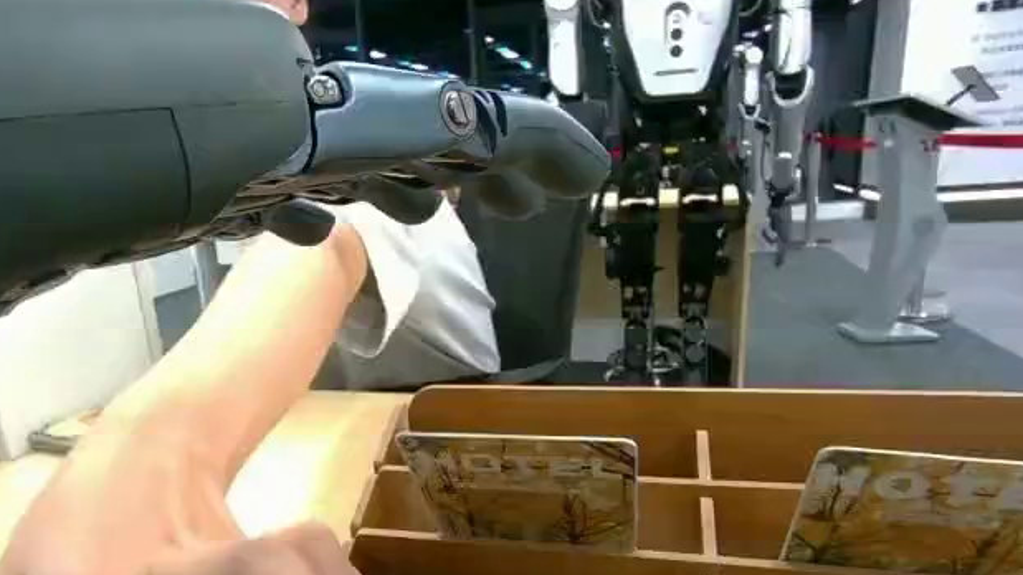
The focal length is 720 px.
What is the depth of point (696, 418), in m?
0.203
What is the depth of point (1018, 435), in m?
0.179
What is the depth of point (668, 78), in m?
1.777
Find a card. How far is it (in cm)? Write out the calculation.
Position in the image: (513, 488)
Endpoints: (420, 488), (635, 495)
Size in pixels = √((635 - 420)² + (495 - 488)²) = 215 px
Physical size ≈ 4.8 cm
Depth = focal length × physical size / size in pixels = 720 × 4.8 / 215 = 16.1 cm
